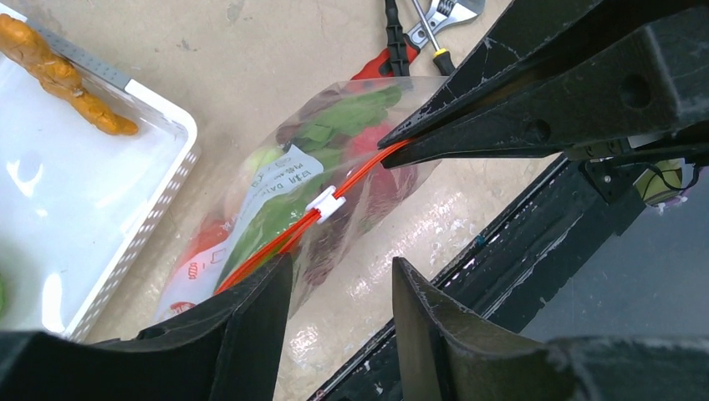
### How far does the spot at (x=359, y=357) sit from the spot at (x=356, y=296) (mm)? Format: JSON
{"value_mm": 67}

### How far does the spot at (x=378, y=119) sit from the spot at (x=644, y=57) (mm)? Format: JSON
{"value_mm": 145}

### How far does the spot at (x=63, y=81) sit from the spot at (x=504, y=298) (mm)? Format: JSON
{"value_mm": 486}

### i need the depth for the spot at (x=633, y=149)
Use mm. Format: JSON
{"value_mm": 120}

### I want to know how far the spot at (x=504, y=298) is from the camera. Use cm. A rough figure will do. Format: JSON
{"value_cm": 44}

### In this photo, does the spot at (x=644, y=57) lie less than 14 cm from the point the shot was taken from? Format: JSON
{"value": true}

